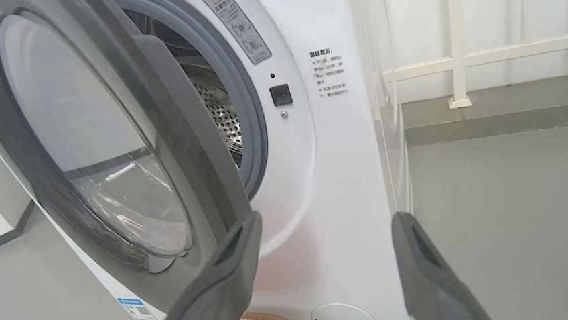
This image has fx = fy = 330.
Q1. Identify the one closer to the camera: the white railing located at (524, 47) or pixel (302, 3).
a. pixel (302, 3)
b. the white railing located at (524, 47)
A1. a

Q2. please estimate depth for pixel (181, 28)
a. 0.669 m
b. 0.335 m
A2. b

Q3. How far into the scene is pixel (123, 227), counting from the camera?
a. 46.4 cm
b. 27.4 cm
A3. a

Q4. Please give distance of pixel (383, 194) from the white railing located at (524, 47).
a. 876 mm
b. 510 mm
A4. a

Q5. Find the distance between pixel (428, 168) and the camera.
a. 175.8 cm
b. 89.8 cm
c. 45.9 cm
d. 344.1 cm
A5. b

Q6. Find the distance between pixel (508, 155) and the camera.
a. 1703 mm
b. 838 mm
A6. b

